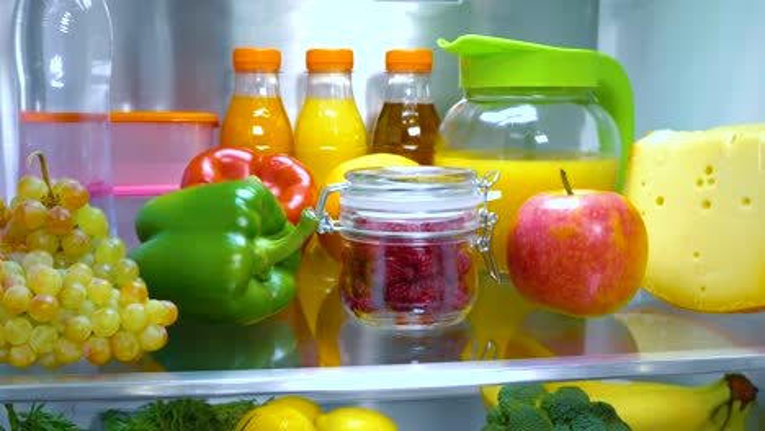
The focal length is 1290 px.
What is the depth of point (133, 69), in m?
1.060
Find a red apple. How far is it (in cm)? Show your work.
Location: (577, 250)
Edge pixels: (507, 244), (646, 258)
Size in pixels = sqrt((646 - 507)^2 + (258 - 244)^2) = 140 px
Real size: about 8.8 cm
Distance = focal length * real size / size in pixels = 1290 * 8.8 / 140 = 81.1 cm
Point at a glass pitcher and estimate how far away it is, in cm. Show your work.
Location: (536, 121)
Edge pixels: (447, 113), (633, 128)
Size in pixels = sqrt((633 - 447)^2 + (128 - 113)^2) = 187 px
Real size: about 13.1 cm
Distance = focal length * real size / size in pixels = 1290 * 13.1 / 187 = 90.4 cm
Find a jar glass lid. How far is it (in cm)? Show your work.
Location: (411, 188)
Edge pixels: (342, 193), (479, 188)
Size in pixels = sqrt((479 - 342)^2 + (193 - 188)^2) = 137 px
Real size: about 8.3 cm
Distance = focal length * real size / size in pixels = 1290 * 8.3 / 137 = 78.2 cm
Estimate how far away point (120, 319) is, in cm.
72.3
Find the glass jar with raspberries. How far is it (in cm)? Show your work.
Location: (412, 244)
Edge pixels: (381, 325), (440, 167)
Size in pixels = sqrt((440 - 381)^2 + (325 - 167)^2) = 169 px
Real size: about 10.3 cm
Distance = focal length * real size / size in pixels = 1290 * 10.3 / 169 = 78.6 cm
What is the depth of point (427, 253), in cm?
77.7
